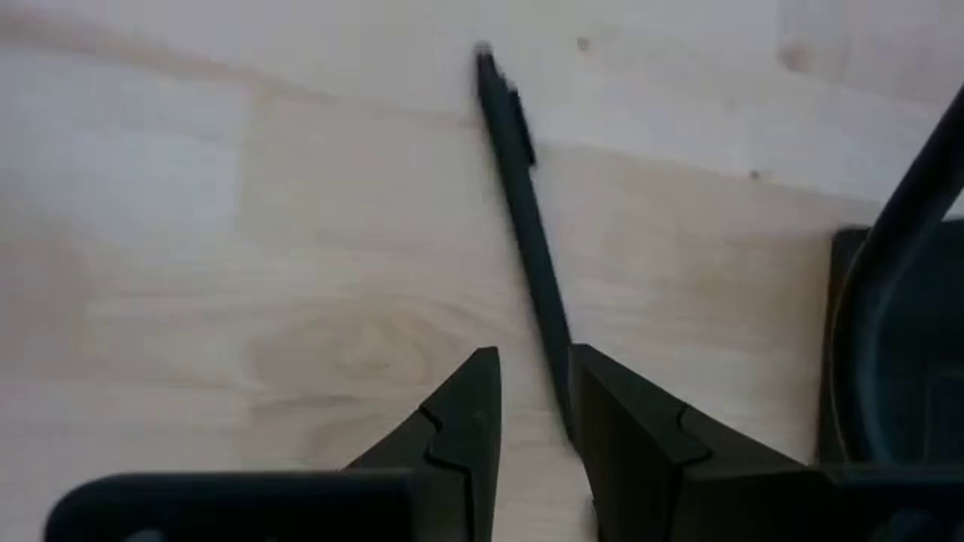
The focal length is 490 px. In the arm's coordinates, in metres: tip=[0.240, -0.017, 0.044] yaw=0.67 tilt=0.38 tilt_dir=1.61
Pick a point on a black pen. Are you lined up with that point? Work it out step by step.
Black pen: pixel (500, 103)
Going straight down, the gripper lands at: (475, 324)
Error right in the image ~ 0.008 m
Error up in the image ~ 0.075 m
Image right, in the arm's axes = (cos(yaw), sin(yaw)) = (cos(0.67), sin(0.67)) = (0.784, 0.621)
Image up, in the arm's axes = (-sin(yaw), cos(yaw)) = (-0.621, 0.784)
Move = error right * image right + error up * image up = 0.008 * (0.784, 0.621) + 0.075 * (-0.621, 0.784) = (-0.040, 0.064) m
New position = tip + move = (0.240, -0.017) + (-0.040, 0.064) = (0.200, 0.047) m
Distance to move = sqrt((-0.040)**2 + 0.064**2) = 0.075 m
Lined up (within 0.02 m)? 0.075 >= 0.02, so no
